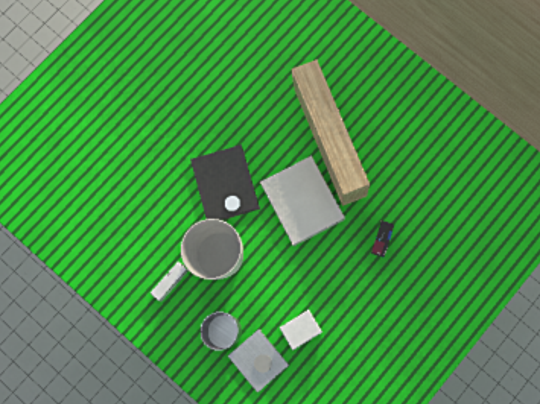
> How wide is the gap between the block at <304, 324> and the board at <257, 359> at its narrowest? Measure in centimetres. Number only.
2.1
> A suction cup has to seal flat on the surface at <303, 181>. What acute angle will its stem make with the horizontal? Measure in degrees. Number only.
90
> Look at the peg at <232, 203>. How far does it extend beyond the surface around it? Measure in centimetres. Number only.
0.9
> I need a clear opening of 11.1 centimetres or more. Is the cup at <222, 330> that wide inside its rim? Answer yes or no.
no
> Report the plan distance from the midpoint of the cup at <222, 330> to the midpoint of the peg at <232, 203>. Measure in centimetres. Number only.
20.1
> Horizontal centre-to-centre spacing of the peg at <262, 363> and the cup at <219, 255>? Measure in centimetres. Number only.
18.4
